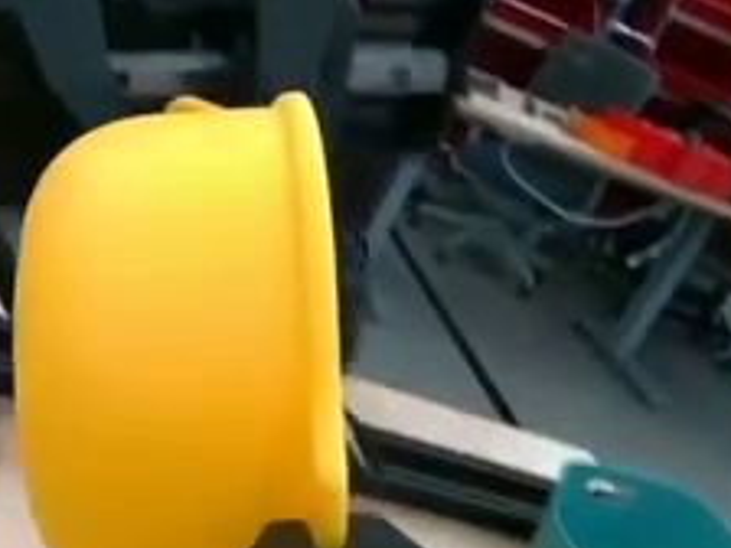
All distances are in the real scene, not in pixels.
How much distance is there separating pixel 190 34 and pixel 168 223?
0.173 metres

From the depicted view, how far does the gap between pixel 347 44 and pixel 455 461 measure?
1.911 feet

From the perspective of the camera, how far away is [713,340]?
15.077 ft

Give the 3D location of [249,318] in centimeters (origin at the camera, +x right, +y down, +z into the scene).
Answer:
(-1.2, 0.5, 10.7)

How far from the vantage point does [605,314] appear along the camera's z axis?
4.316 meters

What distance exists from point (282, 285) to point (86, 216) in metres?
0.023

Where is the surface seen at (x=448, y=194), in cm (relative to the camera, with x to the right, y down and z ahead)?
(29.8, -29.9, 422.0)

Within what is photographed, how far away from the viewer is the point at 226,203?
11.2cm

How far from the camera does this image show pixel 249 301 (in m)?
0.107

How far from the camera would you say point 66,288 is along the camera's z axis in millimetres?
109

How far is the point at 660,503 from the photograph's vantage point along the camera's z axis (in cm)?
81.0

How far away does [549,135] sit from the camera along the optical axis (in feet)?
11.310

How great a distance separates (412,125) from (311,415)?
0.724 ft

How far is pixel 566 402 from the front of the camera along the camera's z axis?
347.8cm

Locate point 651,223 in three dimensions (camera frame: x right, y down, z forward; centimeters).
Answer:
(104.0, -17.6, 417.7)

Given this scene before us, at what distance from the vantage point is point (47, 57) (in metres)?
0.234
